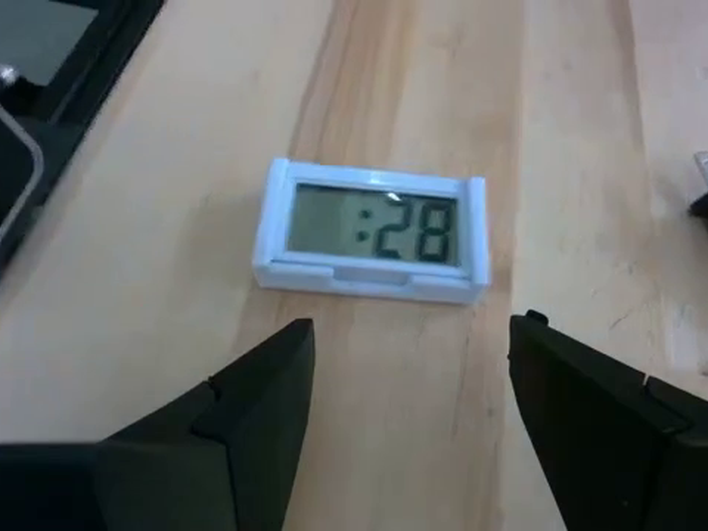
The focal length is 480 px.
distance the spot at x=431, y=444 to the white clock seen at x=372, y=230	5.8cm
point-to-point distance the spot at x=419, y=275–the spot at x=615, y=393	6.4cm
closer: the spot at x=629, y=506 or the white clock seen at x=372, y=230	The spot at x=629, y=506
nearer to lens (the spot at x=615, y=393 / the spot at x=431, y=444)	The spot at x=615, y=393
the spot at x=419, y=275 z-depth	12.7cm
